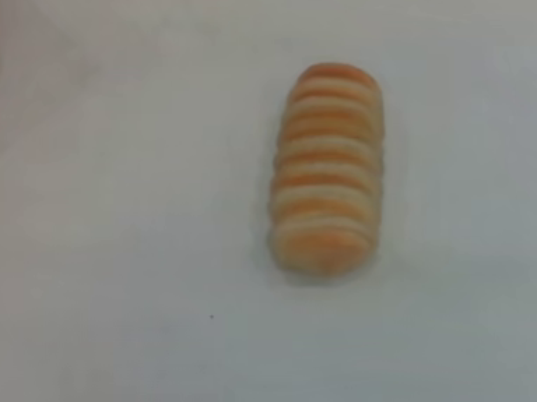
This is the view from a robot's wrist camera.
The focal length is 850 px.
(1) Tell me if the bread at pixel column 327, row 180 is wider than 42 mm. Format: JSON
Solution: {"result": true}
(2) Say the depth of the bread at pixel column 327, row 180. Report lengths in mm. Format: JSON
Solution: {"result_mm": 473}
